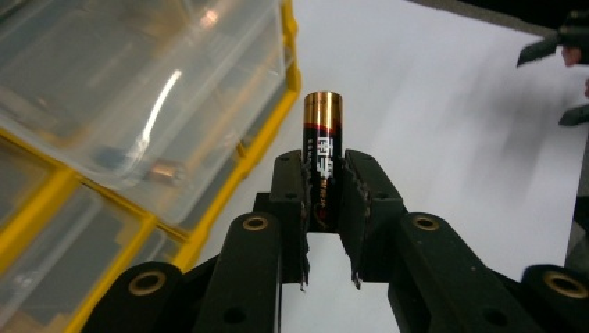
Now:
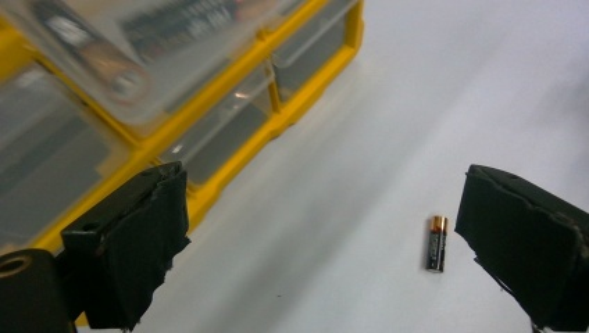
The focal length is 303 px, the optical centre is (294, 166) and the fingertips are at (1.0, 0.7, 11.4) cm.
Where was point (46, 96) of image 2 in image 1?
[88, 202]
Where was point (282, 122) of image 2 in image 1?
[250, 165]
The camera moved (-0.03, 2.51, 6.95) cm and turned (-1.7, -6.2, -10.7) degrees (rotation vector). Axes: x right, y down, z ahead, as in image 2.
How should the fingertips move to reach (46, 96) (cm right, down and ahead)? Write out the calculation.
Match in image 1: (88, 202)
Lens distortion: small
Without the rotation = (88, 202) rotated by (1.7, 6.2, 10.7) degrees = (131, 158)
Disparity in x = 131 - 46 = 85 px
Pixels from centre = 131 - 294 = -163 px
Depth = (focal length * move right - pixels from centre * move ahead) / disparity = (303 * (-0.03) - (-163) * 6.95) / 85 = (-9.09 - (-1132.85)) / 85 = 1123.76 / 85 = 13.2 cm
Right of the camera: about -11.0 cm
Down from the camera: about -3.1 cm
Offset = (right, down, depth) - fingertips = (-11.0, -3.1, 13.2) - (1.0, 0.7, 11.4) = (-12.0, -3.8, 1.8) cm
Between the fingers? no
